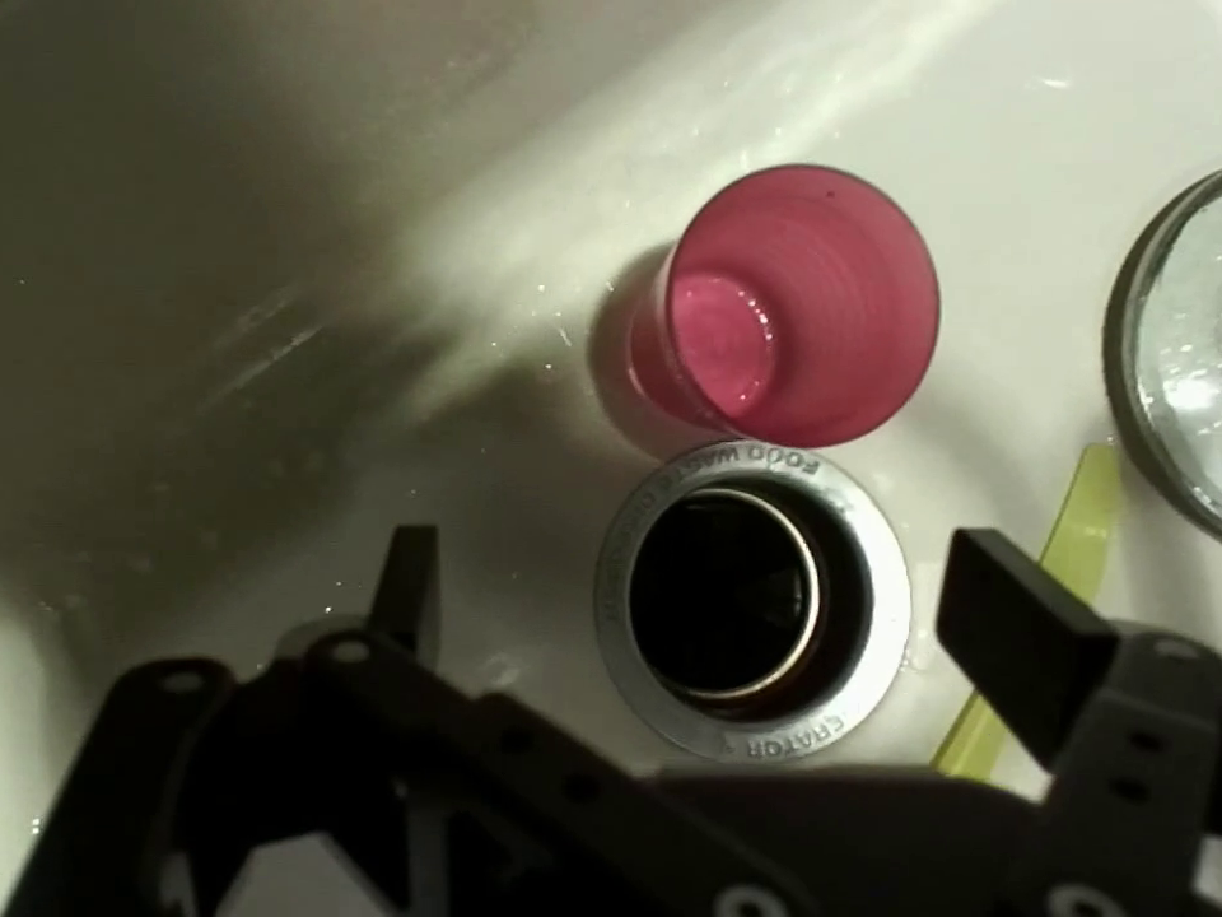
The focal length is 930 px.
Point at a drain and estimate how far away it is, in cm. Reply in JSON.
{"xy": [752, 577], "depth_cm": 32.7}
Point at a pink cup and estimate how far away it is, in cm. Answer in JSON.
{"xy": [782, 341], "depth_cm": 32.8}
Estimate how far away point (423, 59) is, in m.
0.33
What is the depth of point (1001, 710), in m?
0.14
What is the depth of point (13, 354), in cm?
30.5
